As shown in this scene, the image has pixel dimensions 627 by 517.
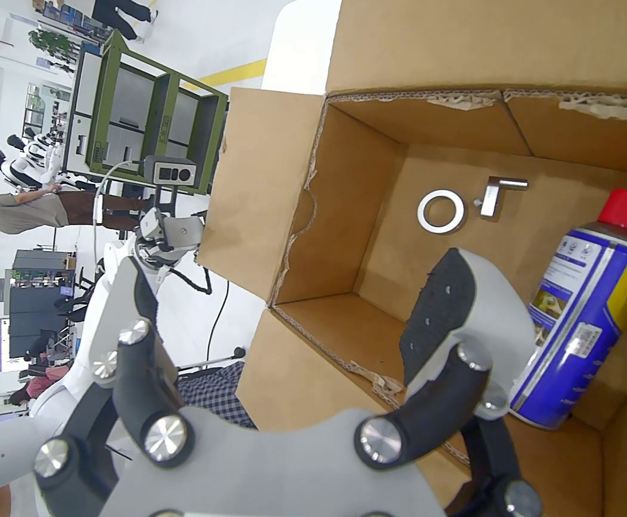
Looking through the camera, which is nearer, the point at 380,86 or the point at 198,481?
the point at 198,481

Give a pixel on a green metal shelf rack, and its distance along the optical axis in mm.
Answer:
(153,114), 1554 mm

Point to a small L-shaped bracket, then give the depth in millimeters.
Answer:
[495,193], 299 millimeters

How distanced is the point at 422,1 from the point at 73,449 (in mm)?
286

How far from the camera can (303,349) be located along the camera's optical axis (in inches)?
11.10

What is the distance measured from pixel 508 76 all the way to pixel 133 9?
472.7cm

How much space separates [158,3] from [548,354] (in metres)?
4.823

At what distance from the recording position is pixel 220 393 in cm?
85.3

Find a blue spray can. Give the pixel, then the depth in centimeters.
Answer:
(587, 310), 20.9 centimeters

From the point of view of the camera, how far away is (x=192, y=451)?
0.056 metres

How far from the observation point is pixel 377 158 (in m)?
0.340

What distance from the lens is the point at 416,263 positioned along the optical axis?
0.364 meters

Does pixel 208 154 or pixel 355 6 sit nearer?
pixel 355 6

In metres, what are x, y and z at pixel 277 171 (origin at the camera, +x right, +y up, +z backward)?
(-0.041, 0.095, -0.306)

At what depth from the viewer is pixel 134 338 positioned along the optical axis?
0.077 meters

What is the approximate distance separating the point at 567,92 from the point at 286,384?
306 mm

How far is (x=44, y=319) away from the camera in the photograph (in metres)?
3.793

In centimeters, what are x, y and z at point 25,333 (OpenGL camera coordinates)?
(-423.7, -113.8, -365.9)

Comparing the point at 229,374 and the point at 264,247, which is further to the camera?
the point at 229,374

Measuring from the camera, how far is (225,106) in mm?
1676
